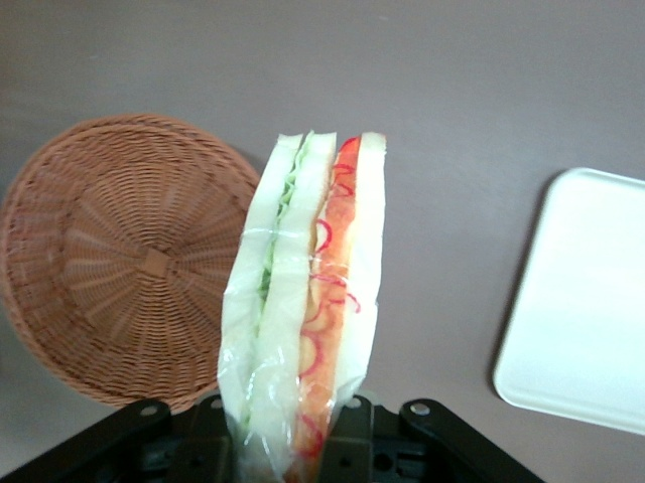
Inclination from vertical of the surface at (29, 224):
30°
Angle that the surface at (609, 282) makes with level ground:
0°
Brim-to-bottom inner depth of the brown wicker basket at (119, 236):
4.6 centimeters
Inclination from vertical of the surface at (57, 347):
33°
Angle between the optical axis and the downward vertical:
7°
